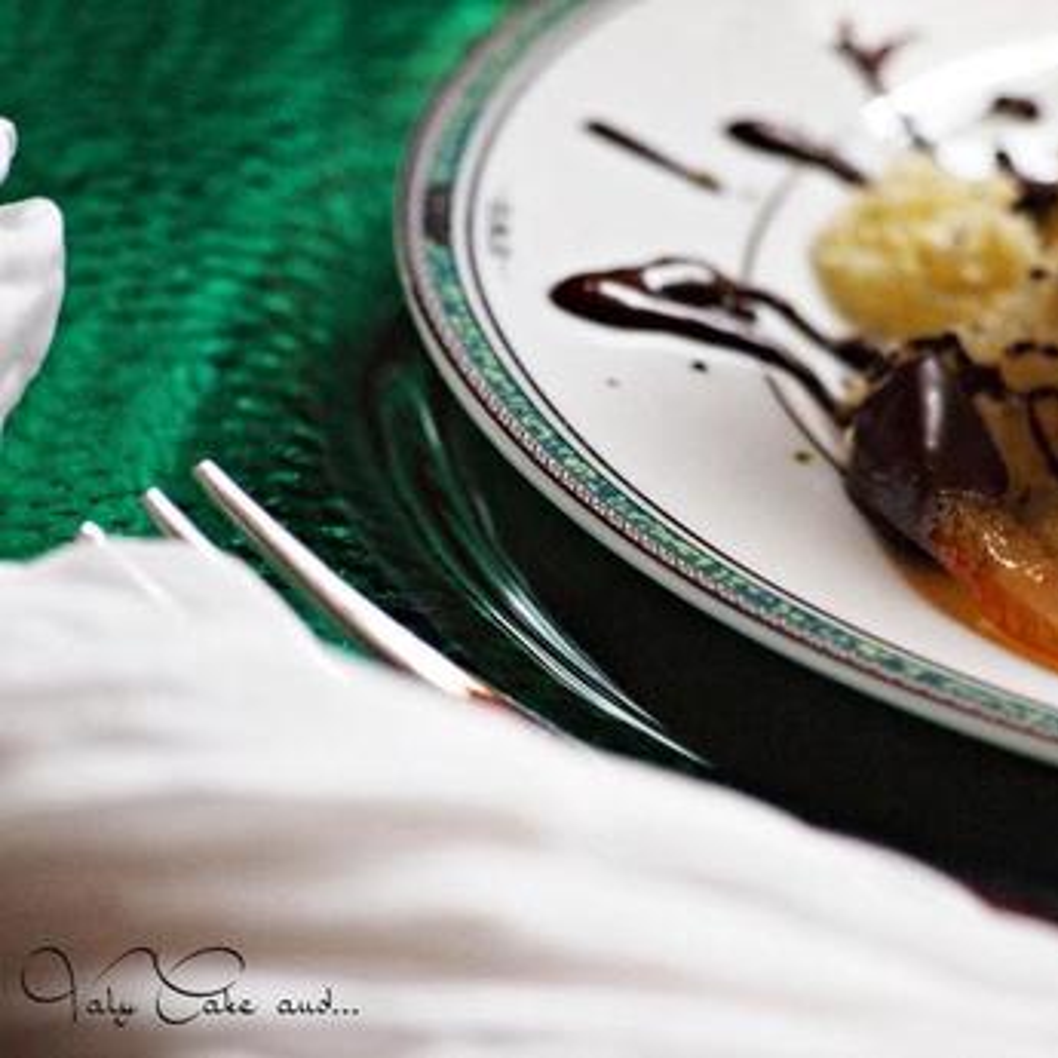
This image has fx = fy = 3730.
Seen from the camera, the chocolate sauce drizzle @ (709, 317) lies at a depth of 0.65 m.
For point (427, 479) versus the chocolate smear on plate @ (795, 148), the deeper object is the chocolate smear on plate @ (795, 148).
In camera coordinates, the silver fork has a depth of 0.53 m.
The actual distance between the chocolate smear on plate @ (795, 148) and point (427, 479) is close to 0.15 m.
